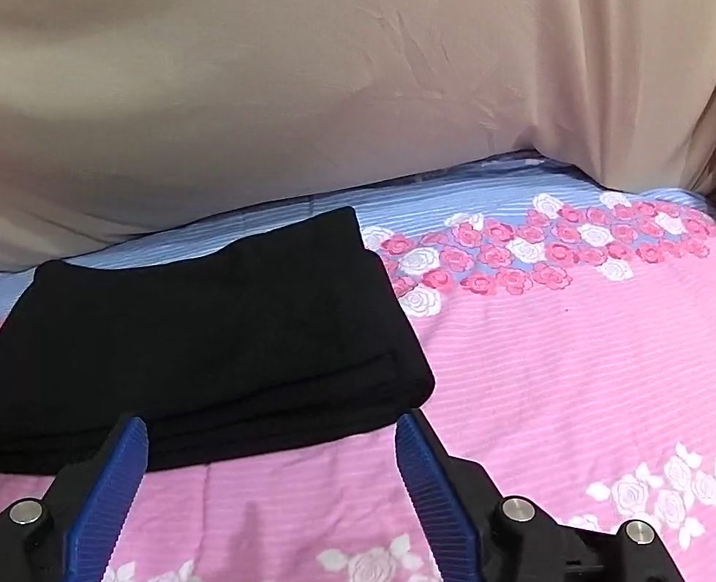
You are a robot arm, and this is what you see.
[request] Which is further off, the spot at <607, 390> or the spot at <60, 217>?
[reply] spot at <60, 217>
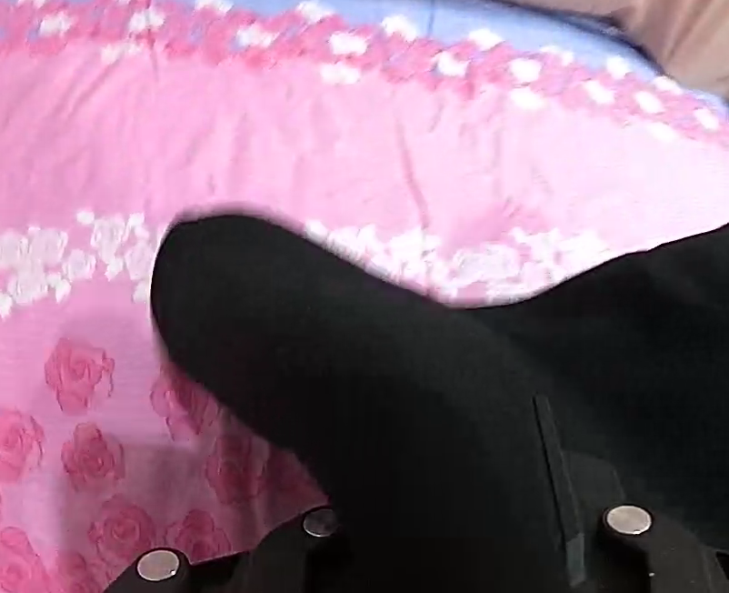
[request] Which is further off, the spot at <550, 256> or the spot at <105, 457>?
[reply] spot at <550, 256>
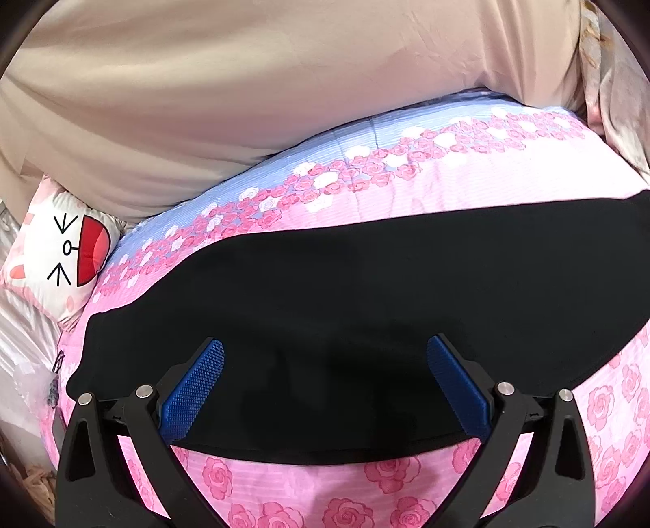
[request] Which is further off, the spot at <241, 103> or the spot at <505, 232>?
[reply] spot at <241, 103>
